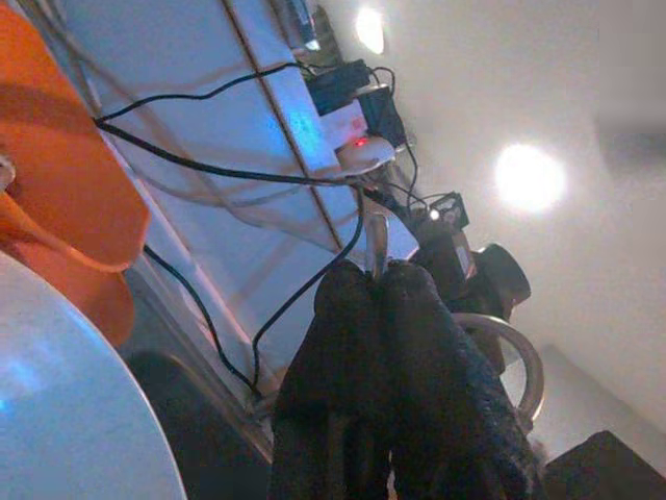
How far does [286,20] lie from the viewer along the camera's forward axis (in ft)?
1.207

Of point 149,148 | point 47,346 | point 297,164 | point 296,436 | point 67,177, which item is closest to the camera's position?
point 296,436

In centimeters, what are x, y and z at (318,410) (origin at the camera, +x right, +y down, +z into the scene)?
(-0.2, 2.3, 6.1)

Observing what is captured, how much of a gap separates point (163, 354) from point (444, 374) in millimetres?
374

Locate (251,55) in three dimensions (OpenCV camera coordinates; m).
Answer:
(-0.077, -0.181, 0.390)

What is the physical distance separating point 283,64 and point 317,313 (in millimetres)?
373

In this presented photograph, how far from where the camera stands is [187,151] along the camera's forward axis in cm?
41.0

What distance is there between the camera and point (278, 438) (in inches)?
2.45

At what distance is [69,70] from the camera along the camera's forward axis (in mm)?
357

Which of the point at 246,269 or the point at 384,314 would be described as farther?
the point at 246,269

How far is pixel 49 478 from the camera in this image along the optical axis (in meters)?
0.141

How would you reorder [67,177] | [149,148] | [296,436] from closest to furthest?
[296,436]
[67,177]
[149,148]

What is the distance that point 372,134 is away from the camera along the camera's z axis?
498 mm

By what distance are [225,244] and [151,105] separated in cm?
16.0

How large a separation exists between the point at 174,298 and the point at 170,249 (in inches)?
2.08

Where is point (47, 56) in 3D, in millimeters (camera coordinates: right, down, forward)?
(-192, -129, 281)

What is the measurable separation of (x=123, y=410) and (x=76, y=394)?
18 mm

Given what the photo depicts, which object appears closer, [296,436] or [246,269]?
[296,436]

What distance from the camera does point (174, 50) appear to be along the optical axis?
37.5 centimetres

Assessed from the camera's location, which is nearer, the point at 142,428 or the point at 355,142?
the point at 142,428

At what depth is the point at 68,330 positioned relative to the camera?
0.494 ft

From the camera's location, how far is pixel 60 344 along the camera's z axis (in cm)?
14.8

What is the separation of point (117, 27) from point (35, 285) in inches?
12.23
